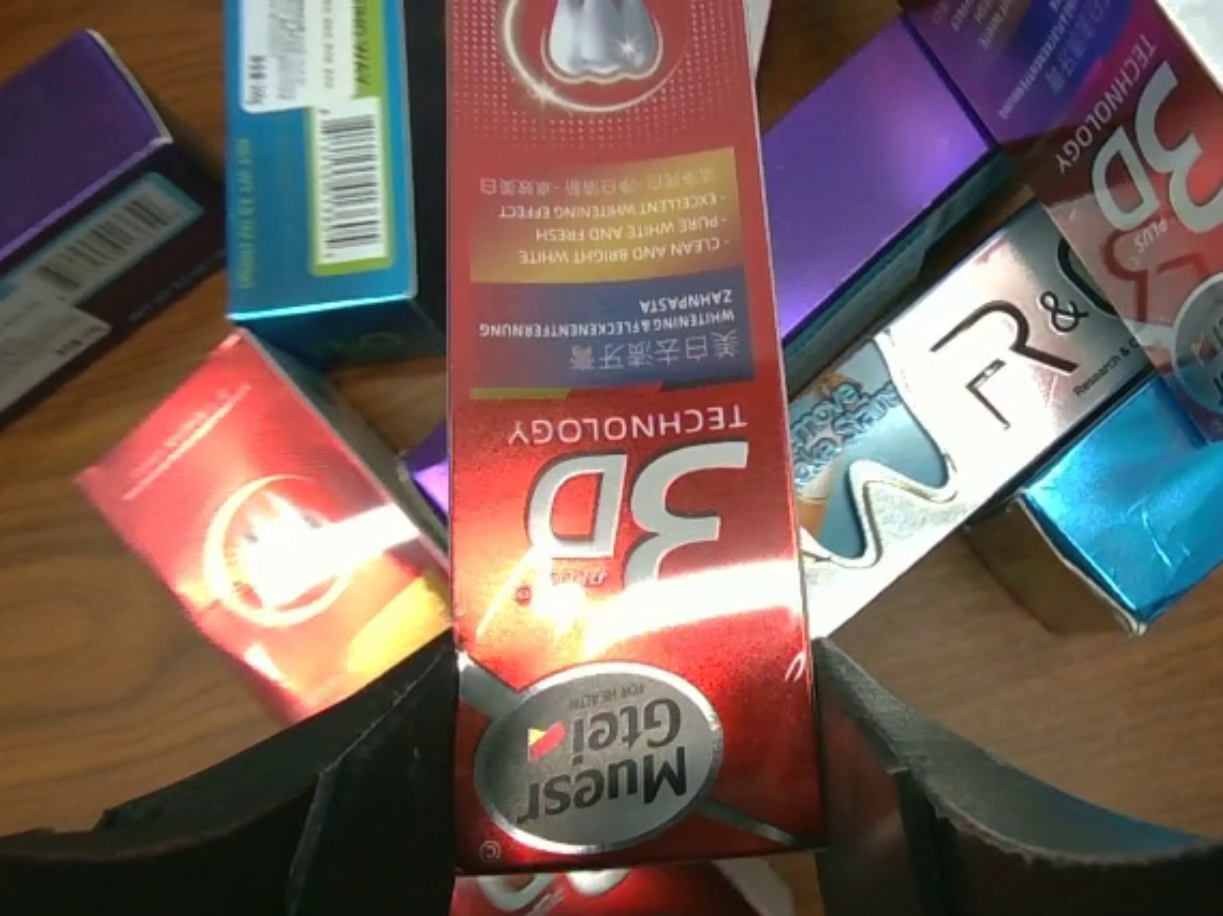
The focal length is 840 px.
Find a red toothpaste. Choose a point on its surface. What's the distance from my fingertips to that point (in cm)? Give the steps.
Where the fingertips would meet: pixel (641, 660), depth ≈ 14.8 cm
Red toothpaste: pixel (638, 719), depth ≈ 12.3 cm
Forward = object depth - fingertip depth = 12.3 - 14.8 = -2.5 cm
Right of the fingertips ≈ 0.1 cm
Down from the fingertips ≈ 0.5 cm
Distance = √(forward² + right² + down²) = √((-2.5)² + 0.1² + 0.5²) = 2.6 cm
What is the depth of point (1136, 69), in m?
0.15
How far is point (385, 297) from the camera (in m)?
0.20
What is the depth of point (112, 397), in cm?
24.5
